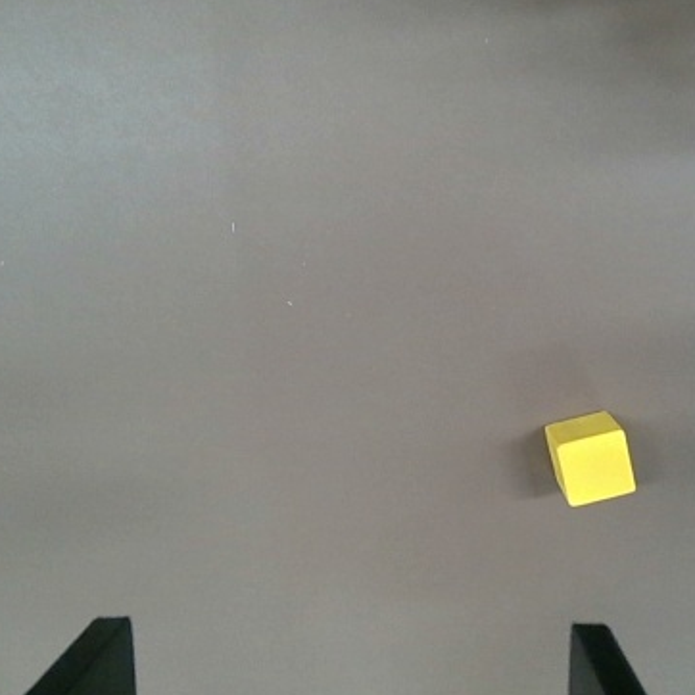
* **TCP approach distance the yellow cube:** 35.6 centimetres
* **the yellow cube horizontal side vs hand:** right
